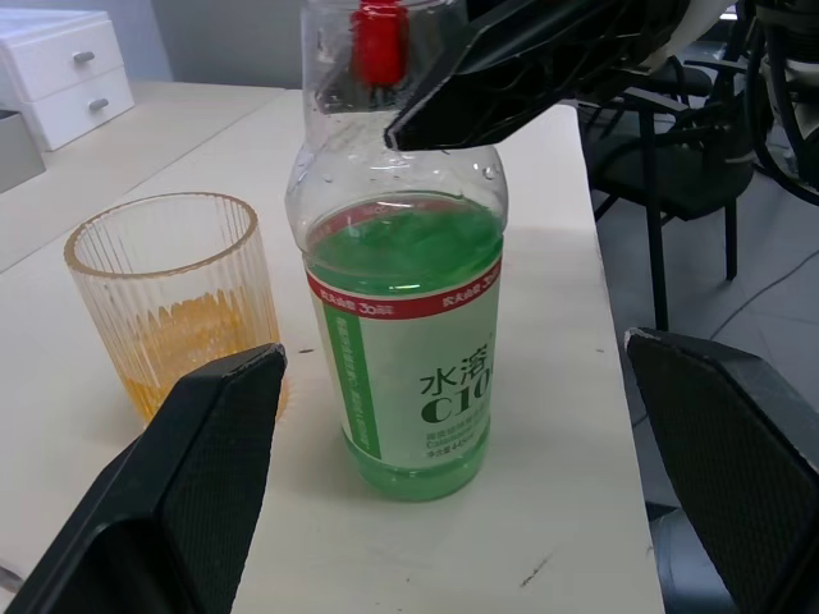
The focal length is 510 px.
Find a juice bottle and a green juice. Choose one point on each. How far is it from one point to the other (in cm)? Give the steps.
Juice bottle: at (411, 322), depth ≈ 14.8 cm
Green juice: at (444, 252), depth ≈ 14.0 cm
Offset across the image ≈ 2.2 cm
Depth offset = 14.8 - 14.0 = 0.8 cm
Straight-line distance = √(offset across the image² + depth offset²) = √(2.2² + 0.8²) = 2.3 cm
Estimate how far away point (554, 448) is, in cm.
22.2
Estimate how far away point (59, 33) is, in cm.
50.7
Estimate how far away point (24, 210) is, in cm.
40.7
